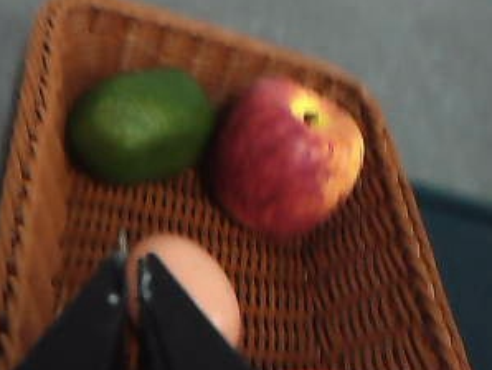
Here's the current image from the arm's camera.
Width-wise, the green fruit comes in at 50 millimeters.
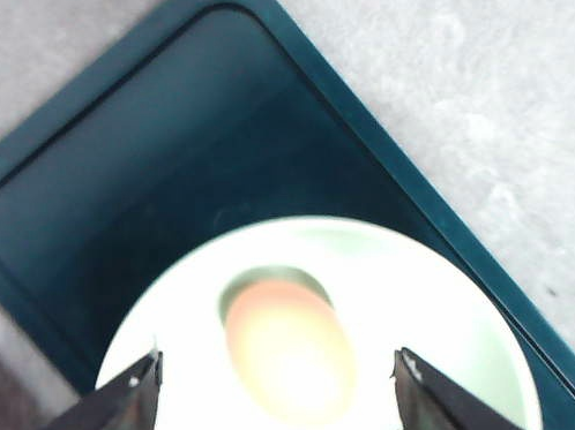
Width-wise, the egg at [290, 352] comes in at 43 millimeters.
